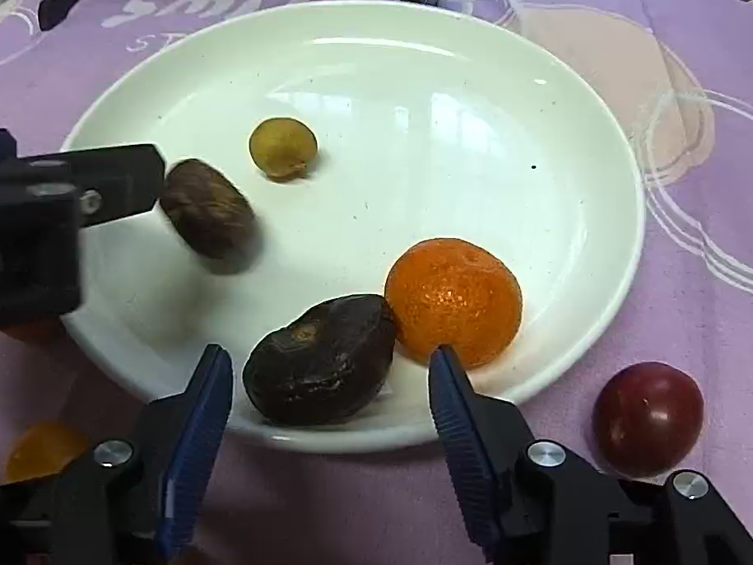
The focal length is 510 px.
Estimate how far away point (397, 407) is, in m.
0.144
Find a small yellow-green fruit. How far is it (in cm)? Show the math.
Position in the image: (282, 148)
Endpoints: (251, 158), (316, 139)
Size in the image = √((316 - 251)² + (158 - 139)²) = 68 px
Real size ≈ 3.0 cm
Distance from the camera = focal length × real size / size in the image = 510 × 3.0 / 68 = 22.5 cm
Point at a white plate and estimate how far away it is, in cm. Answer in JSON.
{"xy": [493, 94], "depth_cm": 25.0}
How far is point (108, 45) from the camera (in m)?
0.333
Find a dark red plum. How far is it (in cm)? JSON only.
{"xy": [646, 417], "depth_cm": 12.3}
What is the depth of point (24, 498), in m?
0.065
